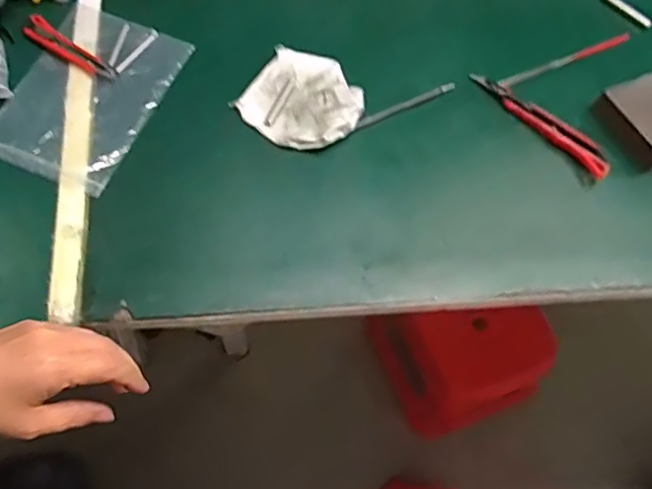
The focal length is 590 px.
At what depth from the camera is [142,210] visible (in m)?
0.55

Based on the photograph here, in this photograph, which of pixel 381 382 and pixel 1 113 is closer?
pixel 1 113

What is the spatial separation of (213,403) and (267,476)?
7.12 inches

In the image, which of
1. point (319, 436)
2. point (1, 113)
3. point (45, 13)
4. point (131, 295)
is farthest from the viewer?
point (319, 436)

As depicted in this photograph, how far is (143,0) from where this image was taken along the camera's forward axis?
0.66 metres

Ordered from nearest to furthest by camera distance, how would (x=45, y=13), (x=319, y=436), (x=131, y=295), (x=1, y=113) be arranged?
(x=131, y=295)
(x=1, y=113)
(x=45, y=13)
(x=319, y=436)

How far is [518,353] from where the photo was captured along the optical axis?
108.9 cm

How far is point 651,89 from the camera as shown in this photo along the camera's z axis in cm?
61.3

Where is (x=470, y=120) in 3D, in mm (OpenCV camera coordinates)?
(140, -125, 619)

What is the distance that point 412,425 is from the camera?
47.31 inches

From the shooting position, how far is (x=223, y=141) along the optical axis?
1.930 feet

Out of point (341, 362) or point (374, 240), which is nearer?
point (374, 240)

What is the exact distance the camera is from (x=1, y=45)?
603 mm

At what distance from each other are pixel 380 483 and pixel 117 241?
851mm

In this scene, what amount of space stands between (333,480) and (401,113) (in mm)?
842

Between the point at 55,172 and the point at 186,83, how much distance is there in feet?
0.55

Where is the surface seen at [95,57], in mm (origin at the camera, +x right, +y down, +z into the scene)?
(-247, -201, 602)

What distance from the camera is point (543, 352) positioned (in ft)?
3.51

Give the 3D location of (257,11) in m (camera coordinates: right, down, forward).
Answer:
(-0.077, -0.259, 0.647)

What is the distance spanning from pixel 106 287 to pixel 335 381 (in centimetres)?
81.0

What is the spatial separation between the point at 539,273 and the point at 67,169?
1.465 ft

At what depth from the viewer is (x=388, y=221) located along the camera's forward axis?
558mm

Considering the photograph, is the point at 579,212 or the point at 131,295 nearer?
the point at 131,295
